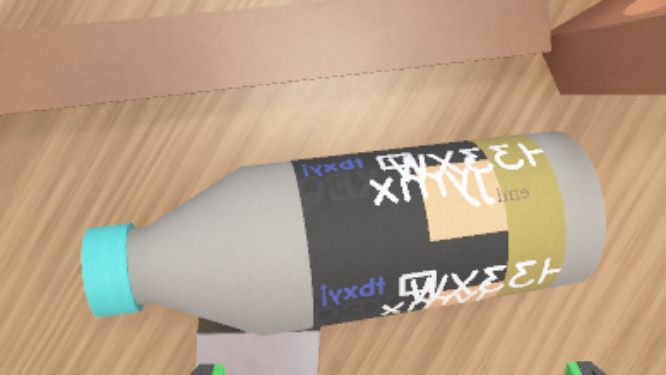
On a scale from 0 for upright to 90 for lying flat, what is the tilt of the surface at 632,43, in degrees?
0

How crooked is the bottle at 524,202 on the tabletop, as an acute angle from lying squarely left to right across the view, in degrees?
6

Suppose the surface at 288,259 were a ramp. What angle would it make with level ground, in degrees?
7

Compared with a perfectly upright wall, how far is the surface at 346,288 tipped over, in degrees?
72

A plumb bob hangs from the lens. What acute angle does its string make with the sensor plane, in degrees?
77

